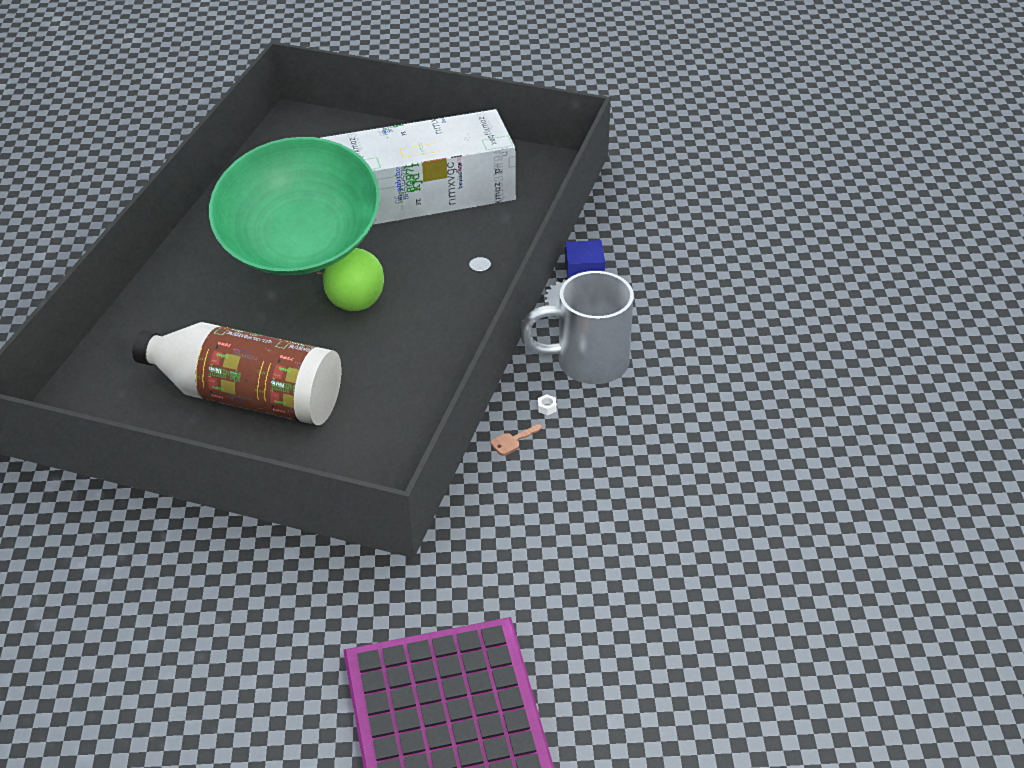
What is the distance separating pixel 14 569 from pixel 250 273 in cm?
39.9

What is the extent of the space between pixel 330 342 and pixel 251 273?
0.137m

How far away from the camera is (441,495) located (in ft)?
3.829

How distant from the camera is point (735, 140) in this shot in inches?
61.34

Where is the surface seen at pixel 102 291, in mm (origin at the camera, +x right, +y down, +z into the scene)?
(-394, -89, 1337)

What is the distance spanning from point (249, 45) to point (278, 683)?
949 millimetres

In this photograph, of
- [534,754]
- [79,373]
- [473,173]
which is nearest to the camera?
[534,754]

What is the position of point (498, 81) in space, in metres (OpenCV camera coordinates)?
(-0.015, -0.330, 1.514)

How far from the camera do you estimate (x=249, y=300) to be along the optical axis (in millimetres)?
1361

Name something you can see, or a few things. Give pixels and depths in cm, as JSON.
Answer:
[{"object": "bowl", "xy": [294, 205], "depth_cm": 135.9}, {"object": "box", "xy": [438, 164], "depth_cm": 141.8}]

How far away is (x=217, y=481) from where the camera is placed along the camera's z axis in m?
1.142

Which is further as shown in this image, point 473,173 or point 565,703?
point 473,173

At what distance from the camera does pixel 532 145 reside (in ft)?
5.085

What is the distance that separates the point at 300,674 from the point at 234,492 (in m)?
0.176

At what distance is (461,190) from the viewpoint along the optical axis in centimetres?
144.8

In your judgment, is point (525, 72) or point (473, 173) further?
point (525, 72)

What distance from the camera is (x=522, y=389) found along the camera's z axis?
49.97 inches

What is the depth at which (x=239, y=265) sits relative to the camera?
140.1cm
